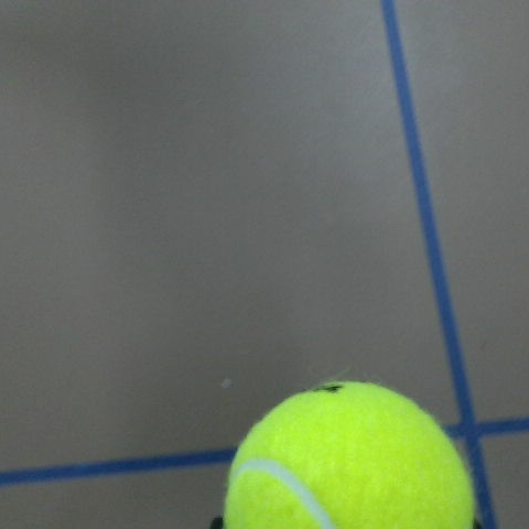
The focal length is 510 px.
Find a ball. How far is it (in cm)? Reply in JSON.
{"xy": [346, 456], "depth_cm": 11.2}
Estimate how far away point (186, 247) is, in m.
0.395
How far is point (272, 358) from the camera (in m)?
0.379
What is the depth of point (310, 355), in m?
0.376
